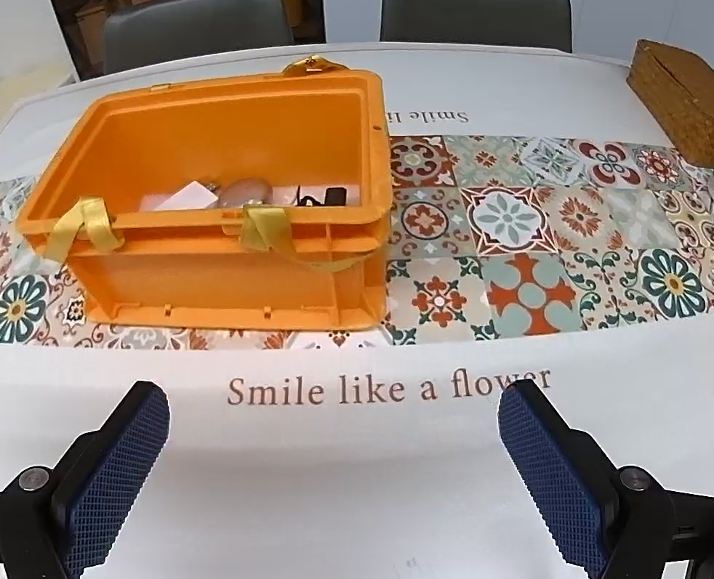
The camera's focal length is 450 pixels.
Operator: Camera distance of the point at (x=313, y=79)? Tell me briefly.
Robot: Measured from the camera, the point at (x=313, y=79) is 37.4 cm away.
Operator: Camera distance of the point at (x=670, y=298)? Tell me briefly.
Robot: Measured from the camera, the point at (x=670, y=298) is 40.2 cm away.
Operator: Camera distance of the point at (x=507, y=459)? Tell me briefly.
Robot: Measured from the camera, the point at (x=507, y=459) is 32.5 cm away.
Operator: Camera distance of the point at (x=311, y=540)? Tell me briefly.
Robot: Measured from the camera, the point at (x=311, y=540) is 29.2 cm away.
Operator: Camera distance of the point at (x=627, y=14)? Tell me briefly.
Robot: Measured from the camera, the point at (x=627, y=14) is 102.4 cm away.
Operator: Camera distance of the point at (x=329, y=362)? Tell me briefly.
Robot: Measured from the camera, the point at (x=329, y=362) is 37.5 cm away.
